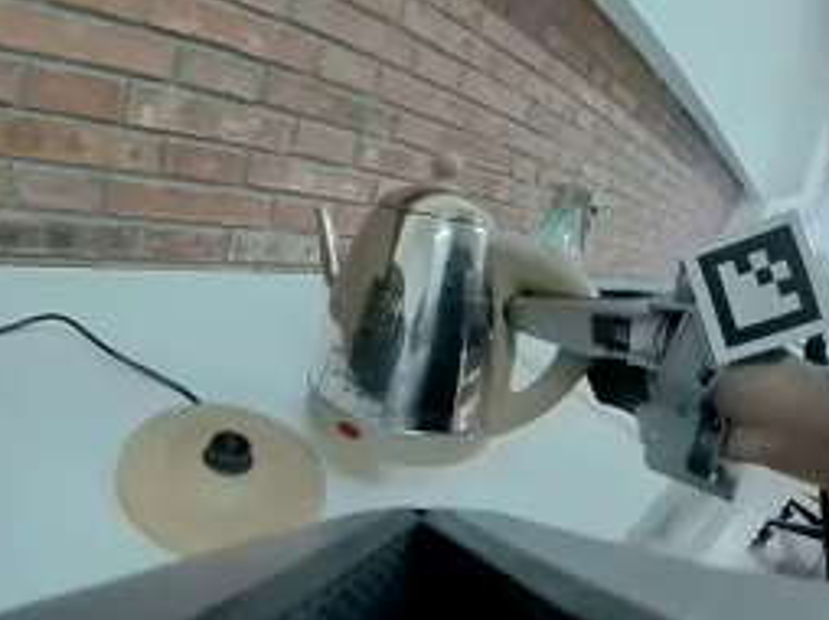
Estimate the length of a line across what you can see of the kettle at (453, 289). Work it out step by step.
True size ~ 17.8 cm
Edges: (453, 190), (453, 435)
Apparent size = 435 - 190 = 245 px
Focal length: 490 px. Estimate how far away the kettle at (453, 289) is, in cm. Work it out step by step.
Distance from the camera = focal length * true size / apparent size = 490 * 17.8 / 245 = 35.6 cm
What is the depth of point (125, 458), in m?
0.31
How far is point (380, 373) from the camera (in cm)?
34.2
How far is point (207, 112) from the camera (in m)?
0.60
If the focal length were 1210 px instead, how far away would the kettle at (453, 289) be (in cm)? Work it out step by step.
Distance from the camera = focal length * true size / apparent size = 1210 * 17.8 / 245 = 87.9 cm
